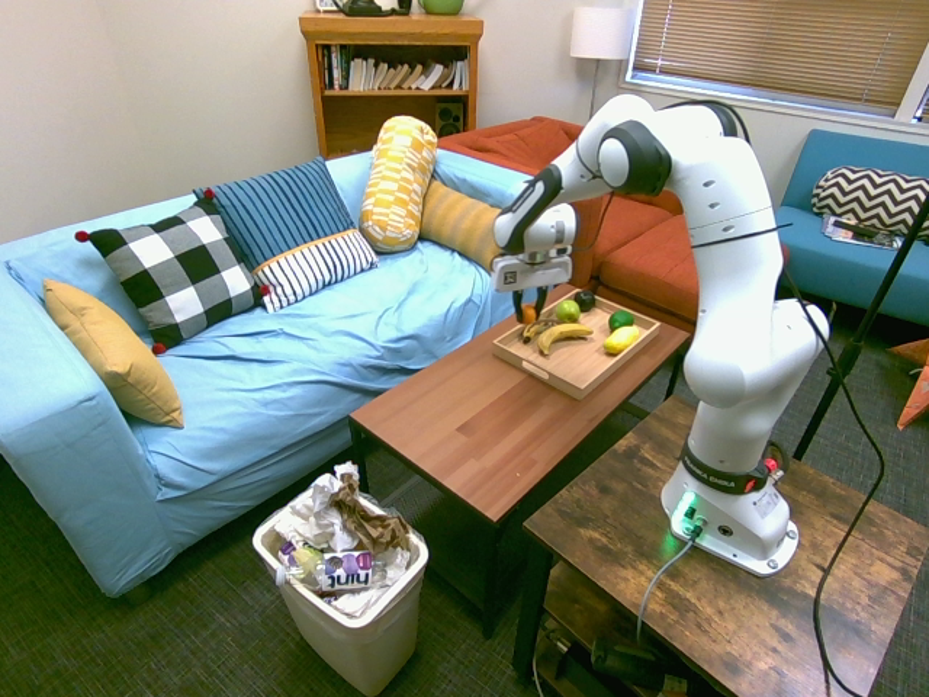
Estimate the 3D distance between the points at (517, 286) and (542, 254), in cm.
9.9
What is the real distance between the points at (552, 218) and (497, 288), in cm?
23.1
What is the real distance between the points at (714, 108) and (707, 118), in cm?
3.1
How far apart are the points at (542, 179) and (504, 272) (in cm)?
31.4
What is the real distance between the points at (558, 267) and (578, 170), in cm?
39.8
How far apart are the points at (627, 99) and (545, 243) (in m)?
0.36
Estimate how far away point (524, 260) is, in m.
1.32
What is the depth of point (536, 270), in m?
1.36
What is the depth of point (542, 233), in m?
1.18
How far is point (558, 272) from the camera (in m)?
1.38
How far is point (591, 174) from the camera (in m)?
0.98
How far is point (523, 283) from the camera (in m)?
1.36
